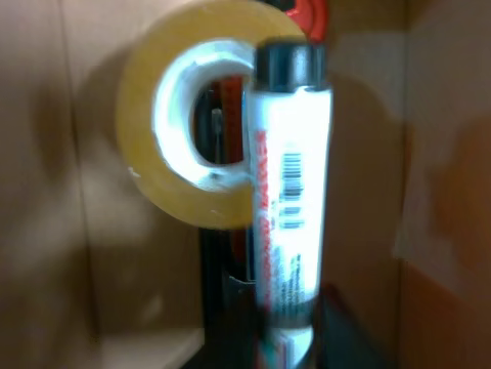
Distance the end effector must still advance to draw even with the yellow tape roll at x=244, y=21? 3.1 centimetres
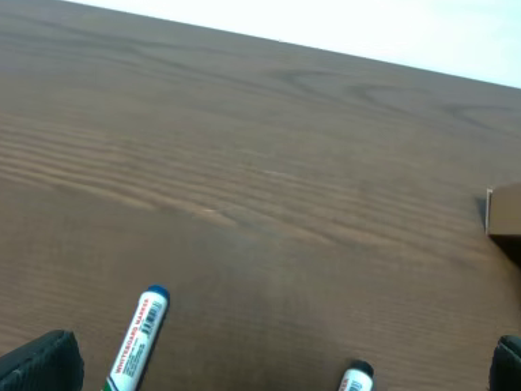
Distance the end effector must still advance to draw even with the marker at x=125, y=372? 8.8 centimetres
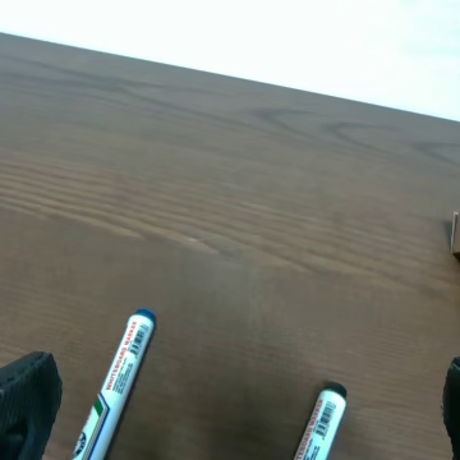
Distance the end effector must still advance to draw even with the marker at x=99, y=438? 6.7 centimetres
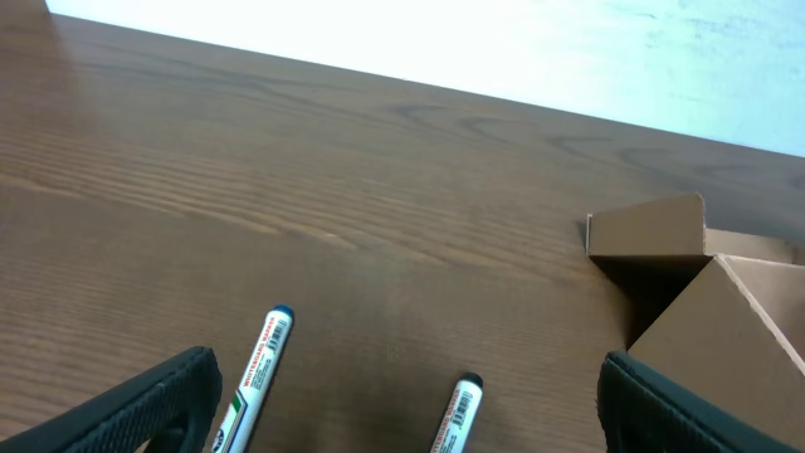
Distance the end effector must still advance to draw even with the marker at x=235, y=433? 6.5 centimetres
